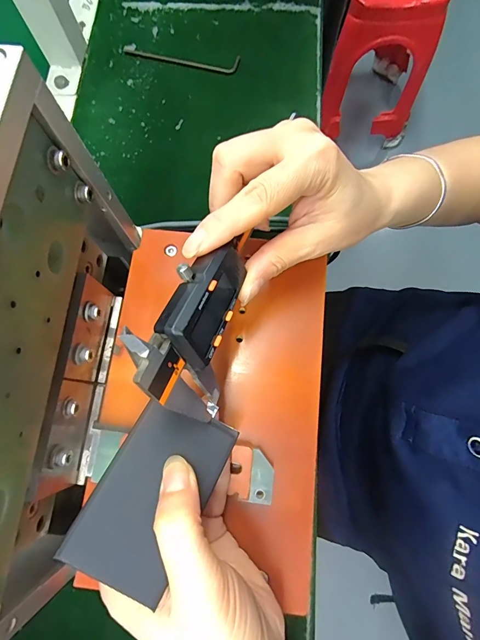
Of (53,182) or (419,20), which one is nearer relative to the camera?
(53,182)

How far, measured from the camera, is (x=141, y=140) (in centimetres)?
40.7

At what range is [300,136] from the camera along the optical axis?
172 millimetres

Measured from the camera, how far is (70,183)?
0.171 meters

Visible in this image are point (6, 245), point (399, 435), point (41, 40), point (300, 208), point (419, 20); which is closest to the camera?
point (6, 245)

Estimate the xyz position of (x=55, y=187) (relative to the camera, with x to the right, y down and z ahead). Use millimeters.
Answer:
(-85, -61, 159)

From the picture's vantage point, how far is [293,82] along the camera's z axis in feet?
1.383

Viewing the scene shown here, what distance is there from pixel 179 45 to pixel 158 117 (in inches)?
4.44

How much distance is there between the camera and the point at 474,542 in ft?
0.628

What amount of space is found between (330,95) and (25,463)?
50.33 inches

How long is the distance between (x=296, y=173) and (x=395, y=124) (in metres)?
1.247

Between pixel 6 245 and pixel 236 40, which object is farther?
pixel 236 40

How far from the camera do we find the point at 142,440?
171mm

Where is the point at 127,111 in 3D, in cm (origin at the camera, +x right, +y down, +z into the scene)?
(-13.7, -25.3, 41.7)

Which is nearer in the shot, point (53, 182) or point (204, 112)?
point (53, 182)

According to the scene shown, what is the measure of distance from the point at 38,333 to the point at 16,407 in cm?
3.3

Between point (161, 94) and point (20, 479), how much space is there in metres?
0.435

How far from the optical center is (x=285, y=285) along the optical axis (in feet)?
0.784

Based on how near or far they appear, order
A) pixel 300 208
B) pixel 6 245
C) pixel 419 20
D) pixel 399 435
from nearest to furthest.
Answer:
1. pixel 6 245
2. pixel 300 208
3. pixel 399 435
4. pixel 419 20

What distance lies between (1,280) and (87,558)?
0.119m

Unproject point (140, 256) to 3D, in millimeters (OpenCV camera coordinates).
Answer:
(-72, -46, 249)

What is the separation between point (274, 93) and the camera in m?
0.419

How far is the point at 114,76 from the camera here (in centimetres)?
43.0
